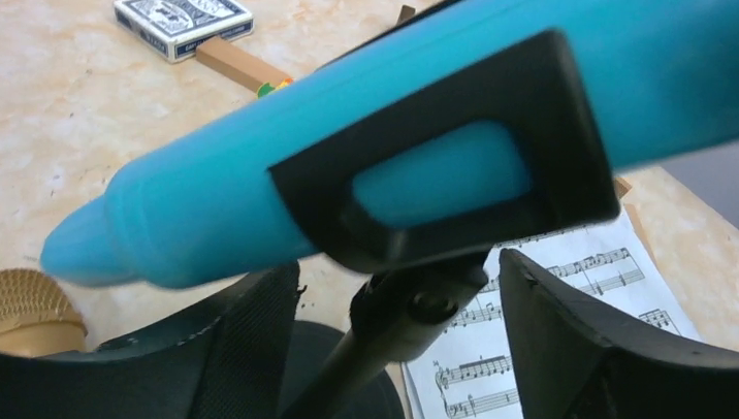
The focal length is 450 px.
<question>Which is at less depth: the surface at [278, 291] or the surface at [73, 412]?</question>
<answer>surface at [73, 412]</answer>
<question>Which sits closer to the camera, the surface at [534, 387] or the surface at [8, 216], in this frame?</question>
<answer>surface at [534, 387]</answer>
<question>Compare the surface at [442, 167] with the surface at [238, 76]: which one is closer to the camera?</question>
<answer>surface at [442, 167]</answer>
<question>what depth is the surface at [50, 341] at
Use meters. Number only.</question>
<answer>0.185</answer>
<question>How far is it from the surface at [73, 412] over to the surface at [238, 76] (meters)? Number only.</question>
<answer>0.347</answer>
